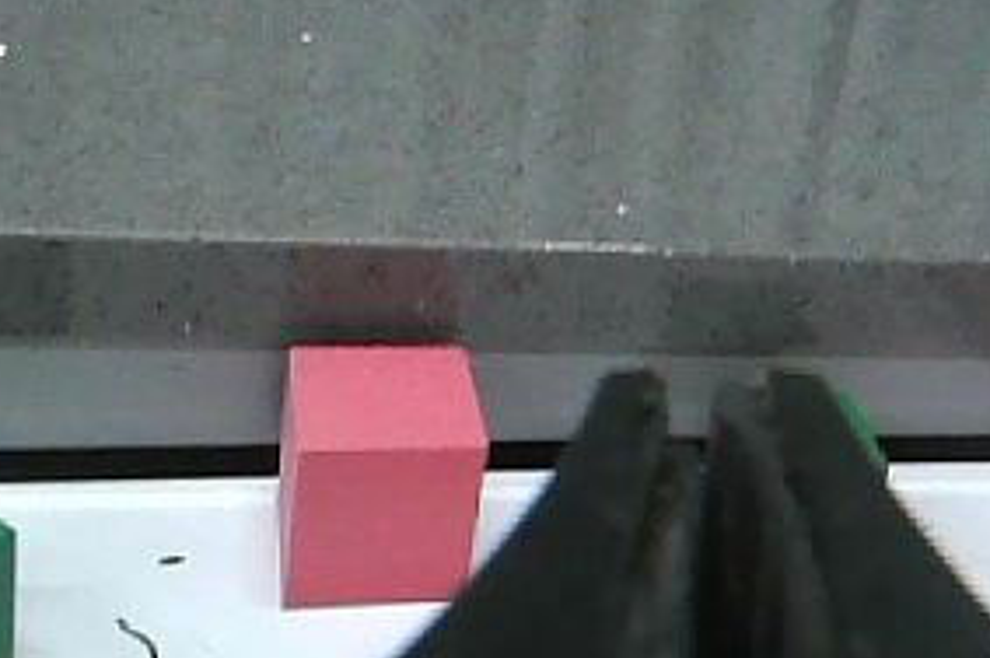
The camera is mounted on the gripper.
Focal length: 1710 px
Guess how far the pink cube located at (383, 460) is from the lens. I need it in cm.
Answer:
54.0
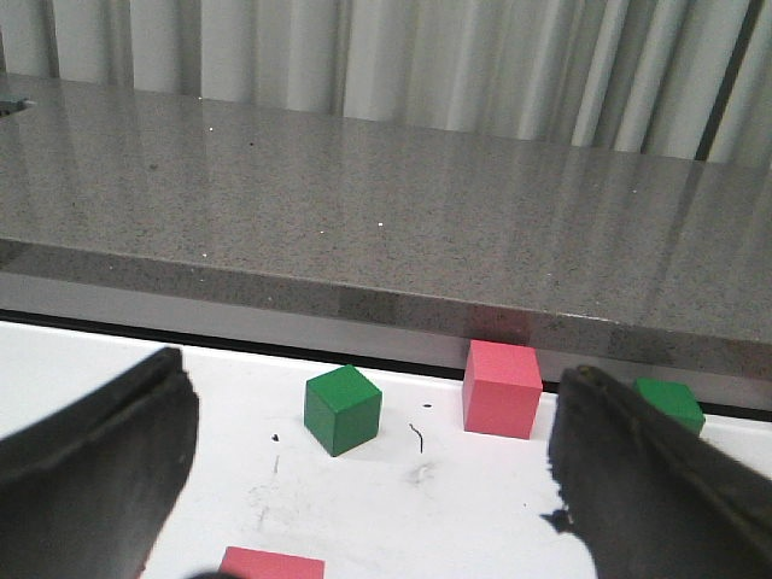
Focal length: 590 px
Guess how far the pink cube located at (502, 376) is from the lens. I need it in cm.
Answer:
52.1
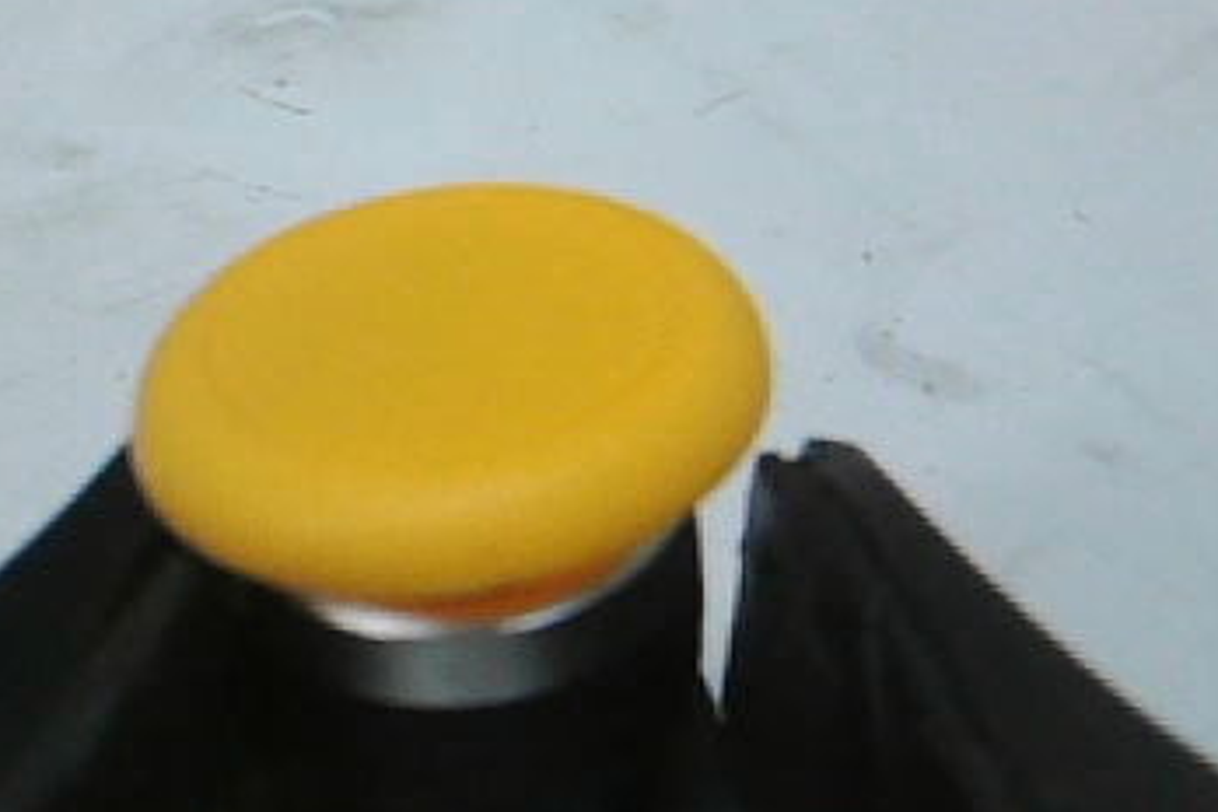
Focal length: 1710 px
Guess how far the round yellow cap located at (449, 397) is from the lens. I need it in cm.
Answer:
9.8
